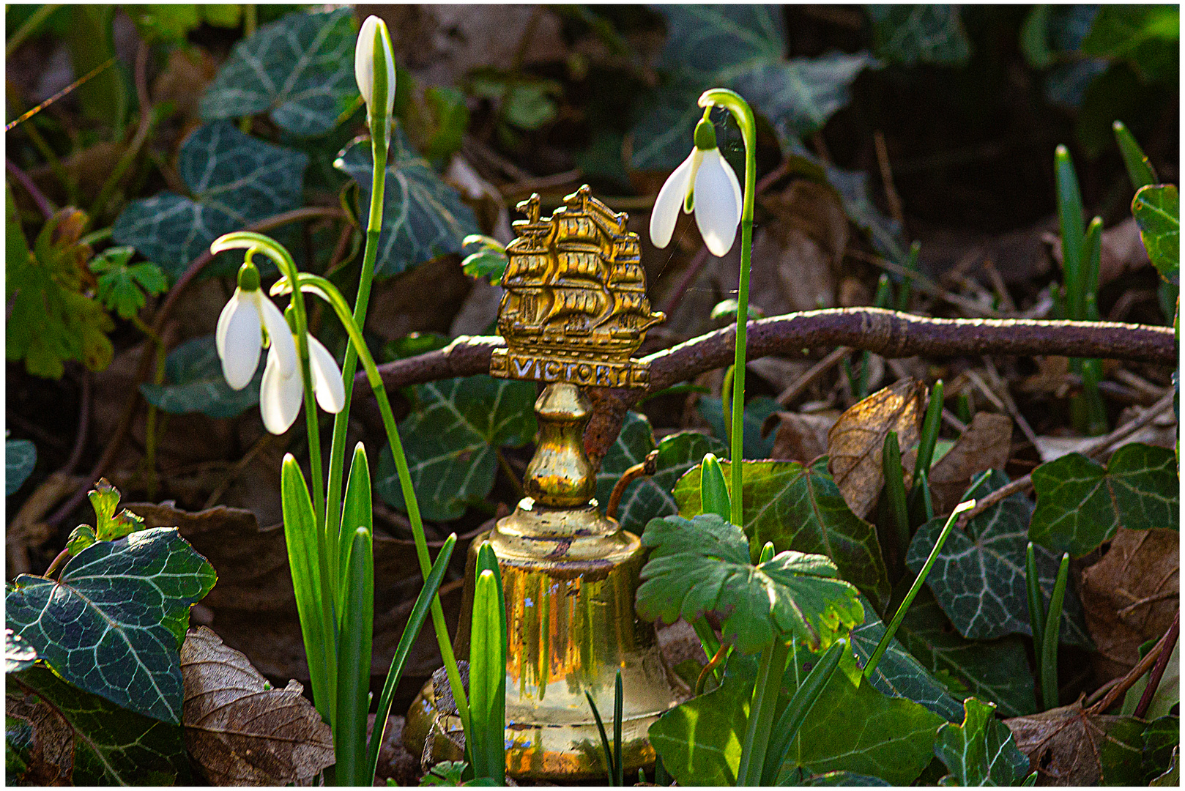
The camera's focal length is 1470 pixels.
The ornate ship finial near [575, 298] is approximately three centimetres in width.
